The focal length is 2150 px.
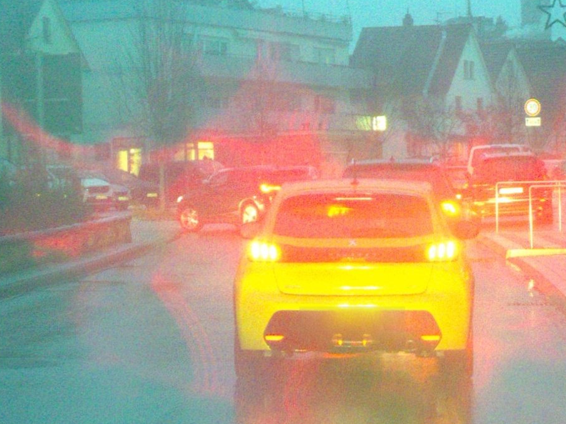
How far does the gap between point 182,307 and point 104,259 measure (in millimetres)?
19271

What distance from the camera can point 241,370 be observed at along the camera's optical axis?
47.7 ft

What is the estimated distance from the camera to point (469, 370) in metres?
14.6

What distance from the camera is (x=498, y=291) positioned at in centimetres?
1452

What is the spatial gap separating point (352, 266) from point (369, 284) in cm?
18

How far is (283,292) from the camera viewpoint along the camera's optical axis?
1468 centimetres

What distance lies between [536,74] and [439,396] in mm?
63320

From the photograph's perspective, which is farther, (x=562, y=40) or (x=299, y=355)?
(x=562, y=40)

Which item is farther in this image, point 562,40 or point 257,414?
point 562,40

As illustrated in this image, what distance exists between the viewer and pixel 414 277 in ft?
47.9

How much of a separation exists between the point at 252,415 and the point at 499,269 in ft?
6.42

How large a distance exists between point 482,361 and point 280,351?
1.38m

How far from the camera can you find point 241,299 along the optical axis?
1456cm

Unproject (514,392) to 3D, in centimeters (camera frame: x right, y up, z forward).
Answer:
(157, -121, 1449)

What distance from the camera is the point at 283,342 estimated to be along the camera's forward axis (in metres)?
14.6

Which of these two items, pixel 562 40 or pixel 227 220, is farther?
pixel 562 40

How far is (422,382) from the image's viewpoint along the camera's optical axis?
14486 mm

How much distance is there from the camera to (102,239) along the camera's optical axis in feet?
122

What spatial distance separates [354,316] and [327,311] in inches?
7.5

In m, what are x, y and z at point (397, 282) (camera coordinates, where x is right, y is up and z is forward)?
(0.78, -0.47, 14.54)

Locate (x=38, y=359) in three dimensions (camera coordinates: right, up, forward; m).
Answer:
(-1.87, -1.12, 16.55)
